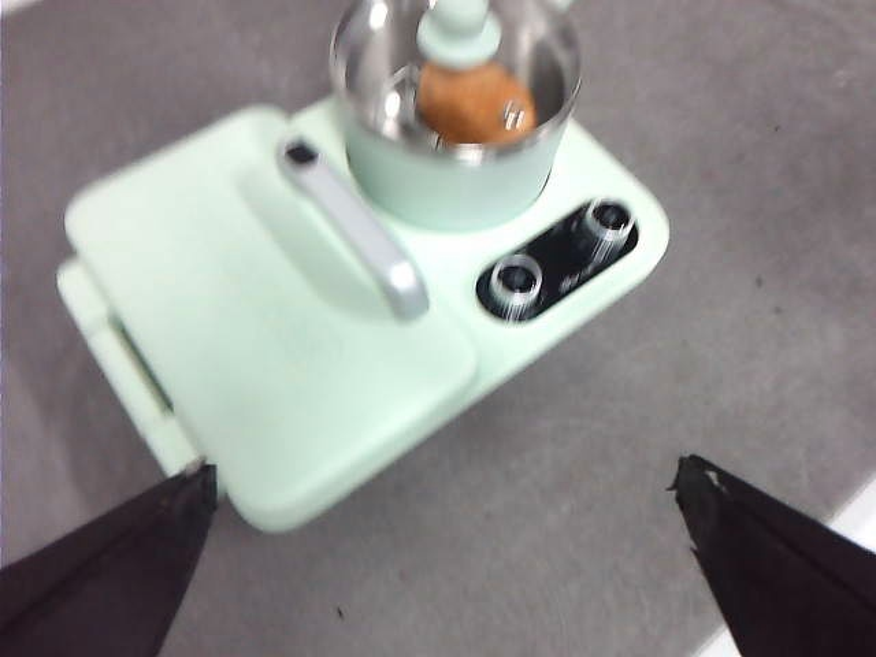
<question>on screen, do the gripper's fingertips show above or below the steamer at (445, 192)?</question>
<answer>Below.</answer>
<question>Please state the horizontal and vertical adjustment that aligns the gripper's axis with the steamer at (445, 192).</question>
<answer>Left by 0.3cm and up by 1.5cm.</answer>
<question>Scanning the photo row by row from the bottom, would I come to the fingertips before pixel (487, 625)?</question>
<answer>No.</answer>
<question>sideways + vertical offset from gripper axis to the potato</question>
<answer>Right by 1.4cm and up by 6.7cm.</answer>
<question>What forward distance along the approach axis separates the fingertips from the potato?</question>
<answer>Around 30.3cm.</answer>
